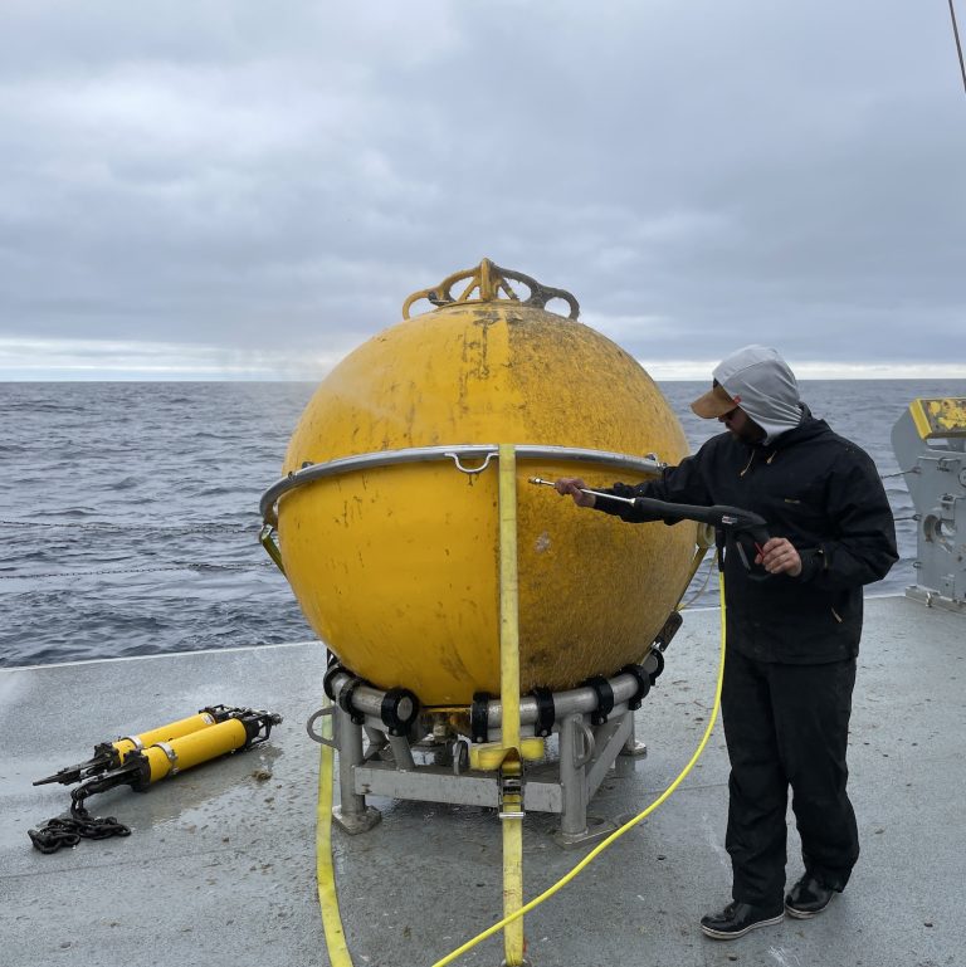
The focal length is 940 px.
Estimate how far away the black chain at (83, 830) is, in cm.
335.7
